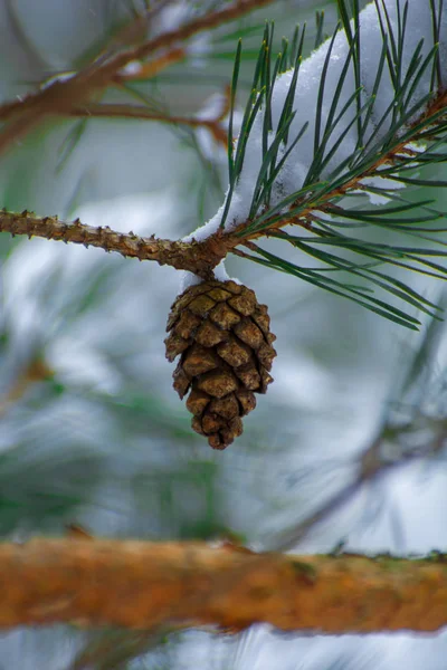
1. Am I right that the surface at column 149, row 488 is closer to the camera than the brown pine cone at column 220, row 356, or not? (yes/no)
no
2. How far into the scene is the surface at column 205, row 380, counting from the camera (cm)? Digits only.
27.0
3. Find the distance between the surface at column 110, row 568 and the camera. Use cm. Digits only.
22.4
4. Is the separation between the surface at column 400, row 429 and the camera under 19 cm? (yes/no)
no
